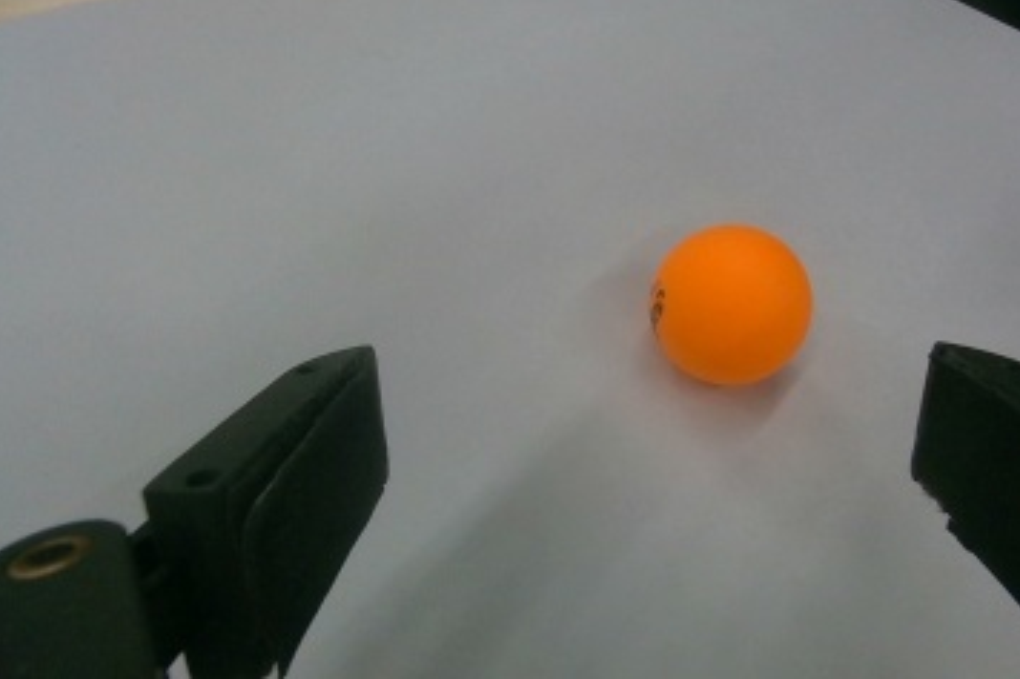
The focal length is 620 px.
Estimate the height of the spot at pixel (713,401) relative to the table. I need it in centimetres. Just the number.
0.0
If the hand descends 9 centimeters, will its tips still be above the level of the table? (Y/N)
N.
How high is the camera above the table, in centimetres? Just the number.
14.0
